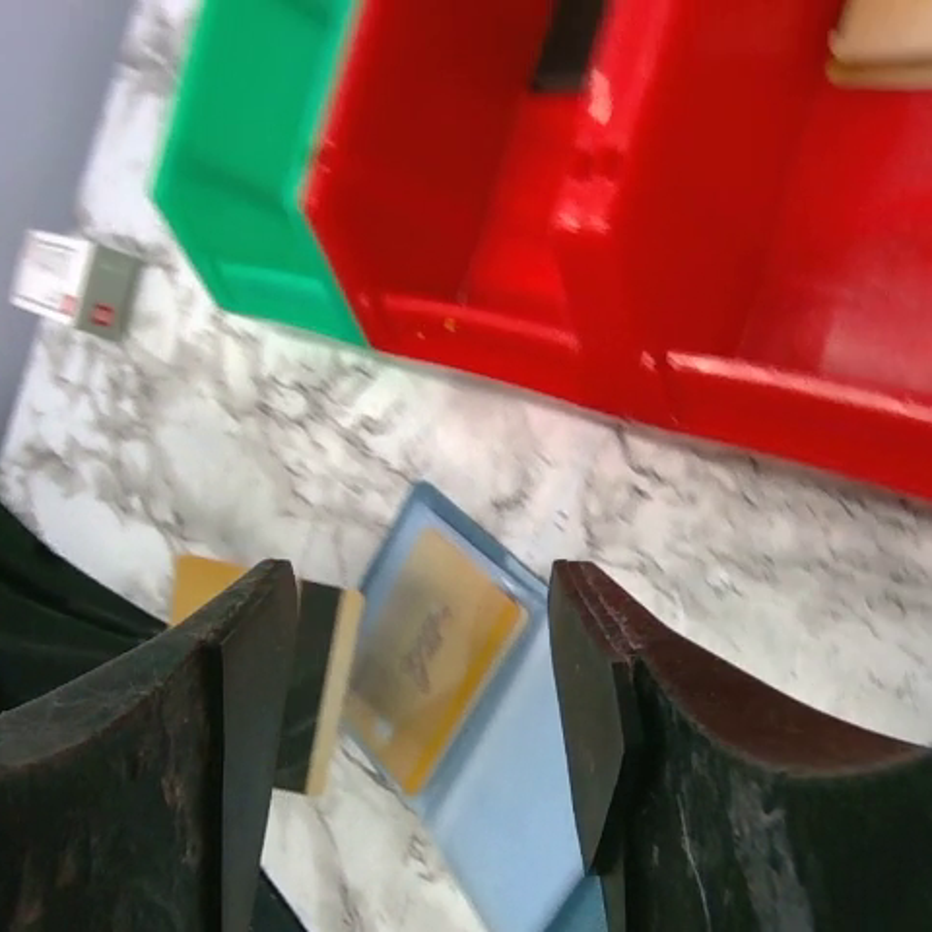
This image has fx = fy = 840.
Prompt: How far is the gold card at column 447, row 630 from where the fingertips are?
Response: around 161 mm

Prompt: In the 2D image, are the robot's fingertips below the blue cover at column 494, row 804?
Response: no

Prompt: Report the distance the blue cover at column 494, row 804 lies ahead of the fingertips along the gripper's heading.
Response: around 13 mm

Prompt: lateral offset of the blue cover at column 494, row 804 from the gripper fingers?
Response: right by 18 mm

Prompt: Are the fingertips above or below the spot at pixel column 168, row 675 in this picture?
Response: above

